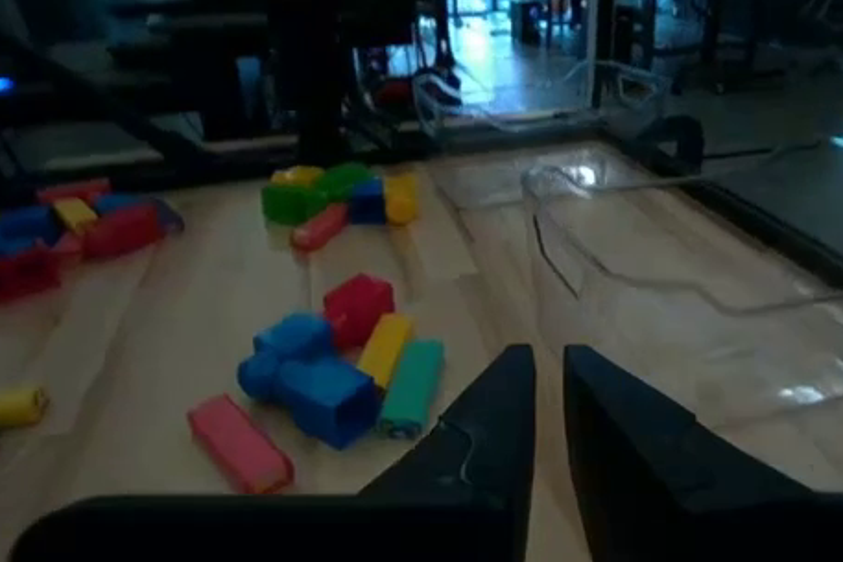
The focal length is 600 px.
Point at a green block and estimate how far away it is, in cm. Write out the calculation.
Location: (404, 415)
Endpoints: (391, 382), (433, 394)
Apparent span = √((433 - 391)² + (394 - 382)²) = 44 px
Physical span ≈ 2.6 cm
Depth = focal length × physical span / apparent span = 600 × 2.6 / 44 = 35.5 cm
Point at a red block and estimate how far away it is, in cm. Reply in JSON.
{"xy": [240, 448], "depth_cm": 30.7}
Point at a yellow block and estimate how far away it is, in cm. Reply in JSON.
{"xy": [391, 330], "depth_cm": 39.5}
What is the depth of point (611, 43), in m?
4.171
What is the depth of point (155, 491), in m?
0.303
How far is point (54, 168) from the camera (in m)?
0.722
